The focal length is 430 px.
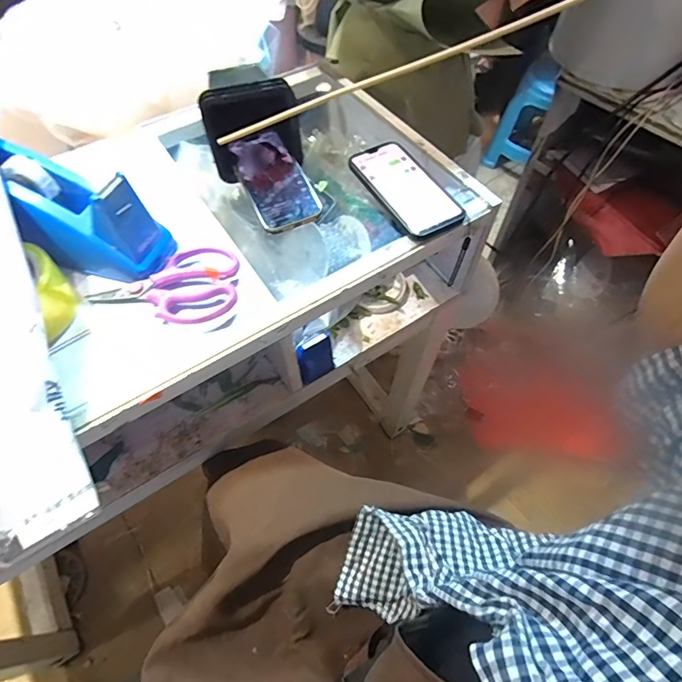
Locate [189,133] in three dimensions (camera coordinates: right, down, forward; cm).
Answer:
(-21.3, -29.1, 59.7)

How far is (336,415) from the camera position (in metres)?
1.140

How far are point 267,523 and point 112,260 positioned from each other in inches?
12.47

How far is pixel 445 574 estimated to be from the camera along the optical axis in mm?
322

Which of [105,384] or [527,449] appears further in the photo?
[527,449]

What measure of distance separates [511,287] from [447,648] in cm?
86.7

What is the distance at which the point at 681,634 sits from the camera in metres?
0.159

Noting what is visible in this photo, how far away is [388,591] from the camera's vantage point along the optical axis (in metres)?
0.417

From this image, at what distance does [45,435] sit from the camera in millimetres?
342

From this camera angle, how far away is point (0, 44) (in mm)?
782

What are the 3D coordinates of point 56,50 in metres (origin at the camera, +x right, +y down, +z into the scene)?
(-0.539, -0.550, 0.807)

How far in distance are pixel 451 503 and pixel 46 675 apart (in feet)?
3.275

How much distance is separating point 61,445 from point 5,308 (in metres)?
0.138

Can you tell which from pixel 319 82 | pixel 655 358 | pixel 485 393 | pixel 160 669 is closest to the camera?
pixel 655 358

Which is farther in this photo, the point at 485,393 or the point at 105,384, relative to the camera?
the point at 485,393

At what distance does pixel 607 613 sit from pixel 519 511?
98.5 cm

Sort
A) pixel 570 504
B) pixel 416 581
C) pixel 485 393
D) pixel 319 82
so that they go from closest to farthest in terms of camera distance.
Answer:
pixel 416 581 → pixel 319 82 → pixel 570 504 → pixel 485 393

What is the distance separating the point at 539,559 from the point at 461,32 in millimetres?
728

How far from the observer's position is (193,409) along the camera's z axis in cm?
56.2

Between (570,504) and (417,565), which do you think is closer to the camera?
(417,565)

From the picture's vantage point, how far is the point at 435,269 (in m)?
0.667

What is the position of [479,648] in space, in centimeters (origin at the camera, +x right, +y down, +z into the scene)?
(6.3, 13.9, 19.3)

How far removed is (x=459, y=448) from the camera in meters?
1.142
